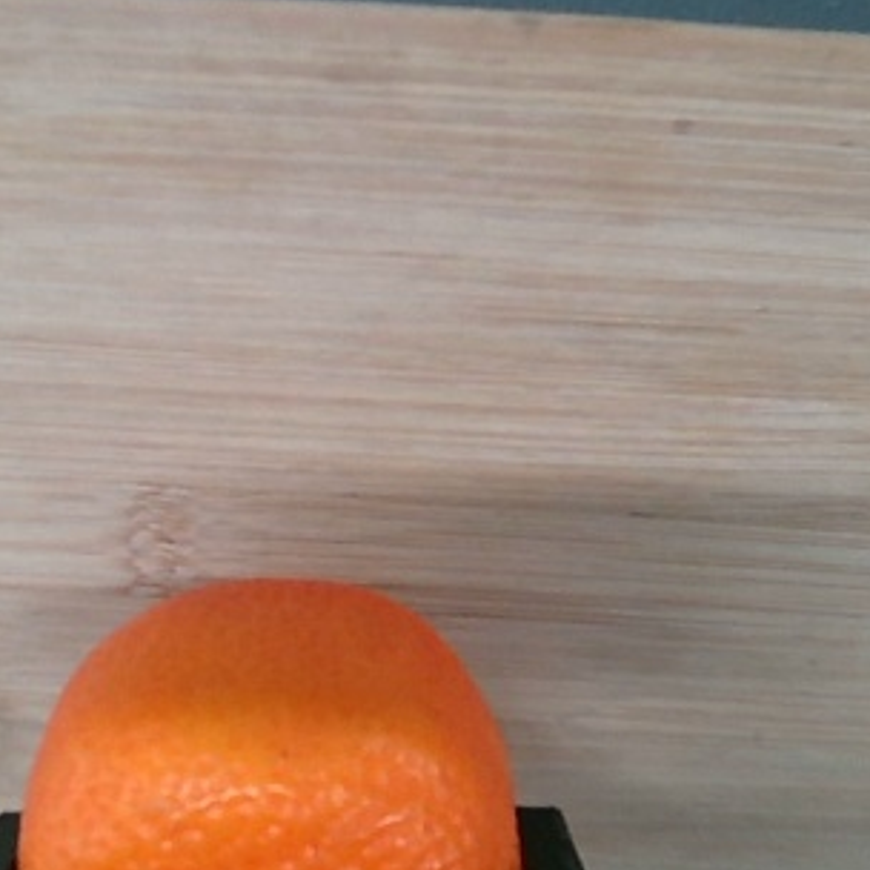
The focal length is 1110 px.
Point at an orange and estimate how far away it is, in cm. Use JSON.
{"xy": [270, 859], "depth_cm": 11.9}
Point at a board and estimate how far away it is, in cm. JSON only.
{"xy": [779, 387], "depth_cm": 16.9}
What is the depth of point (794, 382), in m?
0.169
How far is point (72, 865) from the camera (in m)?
0.123
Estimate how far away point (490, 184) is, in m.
0.163
